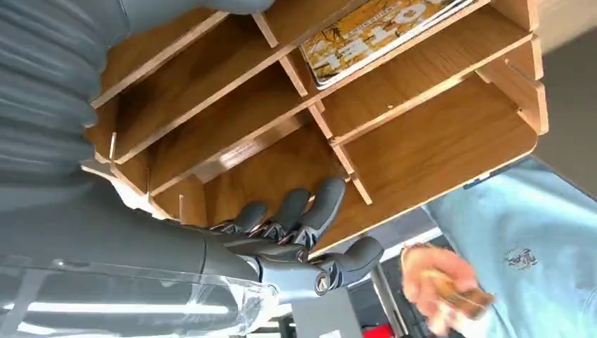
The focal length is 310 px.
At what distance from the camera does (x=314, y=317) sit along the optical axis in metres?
1.014
